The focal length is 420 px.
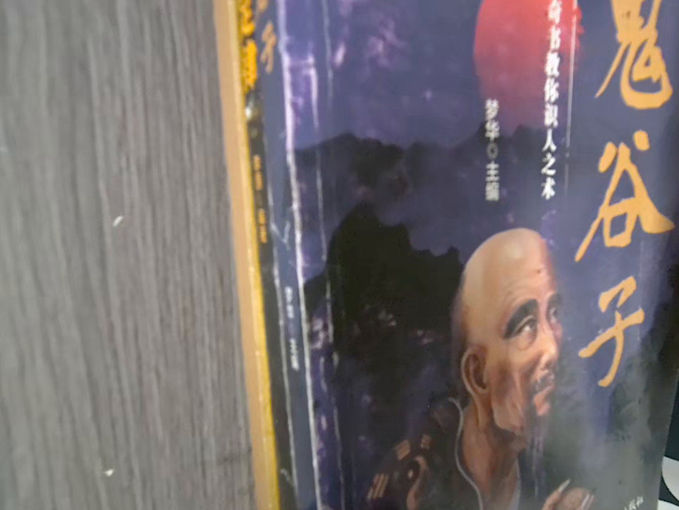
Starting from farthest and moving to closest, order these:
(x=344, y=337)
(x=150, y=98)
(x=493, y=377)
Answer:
(x=150, y=98), (x=493, y=377), (x=344, y=337)

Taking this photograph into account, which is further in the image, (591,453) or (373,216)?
(591,453)

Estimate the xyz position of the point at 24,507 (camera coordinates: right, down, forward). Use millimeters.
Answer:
(-81, 62, 111)

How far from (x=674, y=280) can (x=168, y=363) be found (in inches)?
6.97

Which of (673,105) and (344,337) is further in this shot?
(673,105)

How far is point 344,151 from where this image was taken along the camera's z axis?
0.267ft

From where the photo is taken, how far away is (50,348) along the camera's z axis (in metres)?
0.11

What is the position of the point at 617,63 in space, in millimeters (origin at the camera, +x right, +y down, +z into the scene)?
(78, -50, 118)

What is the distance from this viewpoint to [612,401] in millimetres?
133

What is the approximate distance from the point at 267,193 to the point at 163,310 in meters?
0.06

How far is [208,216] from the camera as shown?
0.440ft

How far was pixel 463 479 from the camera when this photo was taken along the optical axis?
100 mm

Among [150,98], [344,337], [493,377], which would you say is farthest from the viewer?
[150,98]

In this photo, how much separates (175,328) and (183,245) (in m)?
0.02

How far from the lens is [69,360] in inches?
4.57

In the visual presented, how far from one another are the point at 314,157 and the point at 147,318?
7.7 cm

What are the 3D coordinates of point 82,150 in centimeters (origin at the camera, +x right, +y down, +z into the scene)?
(-6.6, -2.4, 11.8)

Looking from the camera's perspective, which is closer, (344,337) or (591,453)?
(344,337)

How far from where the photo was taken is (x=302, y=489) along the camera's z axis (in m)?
0.08

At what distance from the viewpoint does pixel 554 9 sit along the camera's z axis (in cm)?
10.4

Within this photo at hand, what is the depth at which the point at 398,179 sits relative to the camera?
0.09 metres

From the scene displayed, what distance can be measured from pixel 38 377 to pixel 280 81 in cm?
9.6

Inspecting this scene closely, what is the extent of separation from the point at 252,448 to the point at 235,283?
53 mm
